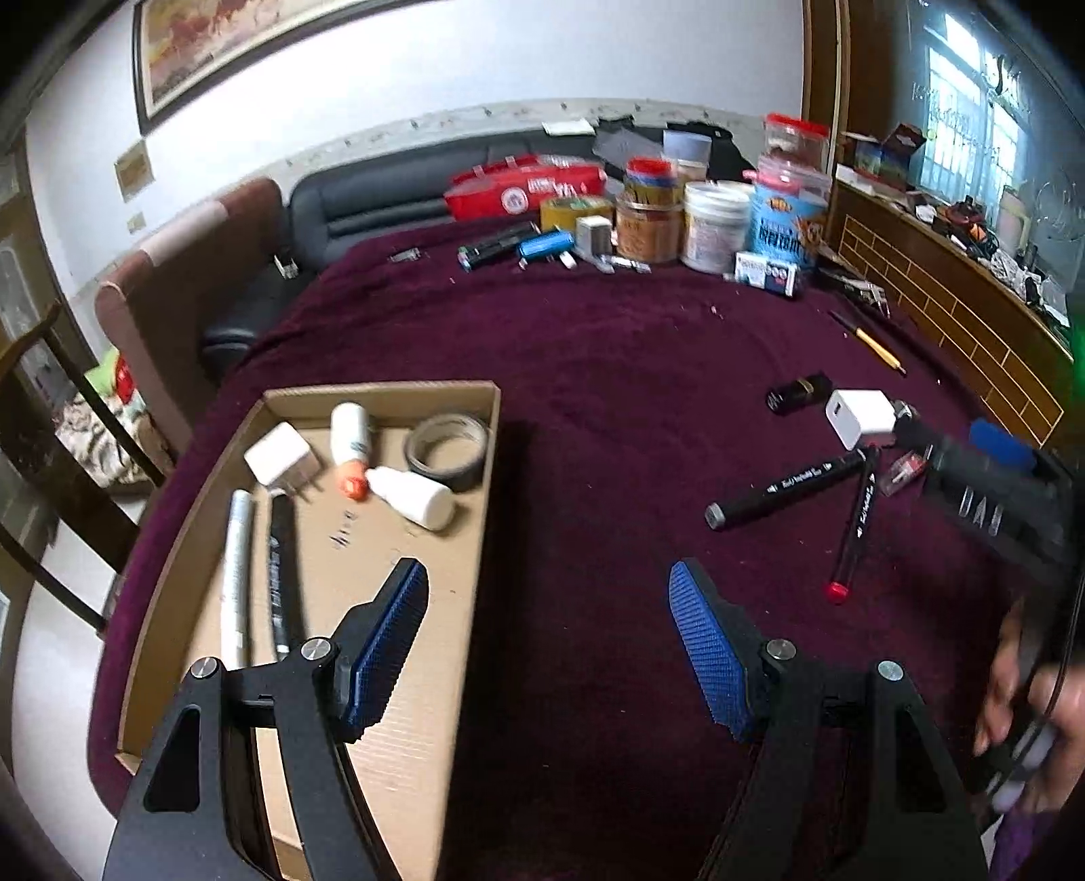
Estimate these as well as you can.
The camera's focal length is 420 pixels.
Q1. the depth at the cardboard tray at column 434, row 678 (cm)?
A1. Approximately 18 centimeters.

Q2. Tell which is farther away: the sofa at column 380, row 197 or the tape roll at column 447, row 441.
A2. The farther one is the sofa.

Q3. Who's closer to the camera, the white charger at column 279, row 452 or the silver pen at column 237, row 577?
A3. It looks like the silver pen is nearer.

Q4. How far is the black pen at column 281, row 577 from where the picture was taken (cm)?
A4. Looks like 20 centimeters.

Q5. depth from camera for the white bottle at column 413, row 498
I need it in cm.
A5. Looks like 22 centimeters.

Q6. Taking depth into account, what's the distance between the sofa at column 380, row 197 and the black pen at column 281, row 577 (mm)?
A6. Roughly 1473 millimeters.

